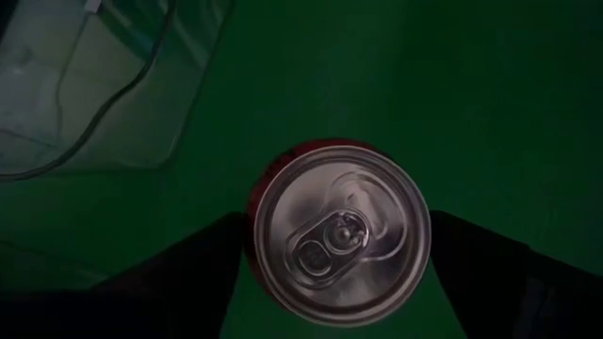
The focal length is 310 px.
[request] Need depth of the spot at pixel (47, 234) from the camera.
1: 20.1 cm
2: 9.4 cm
3: 42.8 cm
4: 91.4 cm
[reply] 1
[request] What's the depth to the spot at pixel (358, 45)?
1: 7.6 cm
2: 13.0 cm
3: 22.0 cm
[reply] 3
[request] Work out how far the spot at pixel (100, 231) is from the camera's viewpoint.
1: 20.3 cm
2: 69.7 cm
3: 37.6 cm
[reply] 1
[request] camera to the spot at pixel (497, 39) distance pls
1: 13.3 cm
2: 22.6 cm
[reply] 2
[request] what depth is the spot at pixel (332, 72) at
1: 45.7 cm
2: 201.3 cm
3: 21.8 cm
4: 95.9 cm
[reply] 3
[request] Camera distance of the spot at pixel (389, 81)?
1: 44.3 cm
2: 89.3 cm
3: 10.9 cm
4: 22.0 cm
[reply] 4
[request] Distance from the spot at pixel (100, 231) to the spot at pixel (332, 72)?
1: 10.9 cm
2: 3.5 cm
3: 19.3 cm
4: 6.2 cm
[reply] 3
[request] Measure the straight-line distance from the spot at pixel (47, 234) to the spot at pixel (389, 81).
1: 16.6 cm
2: 25.7 cm
[reply] 2
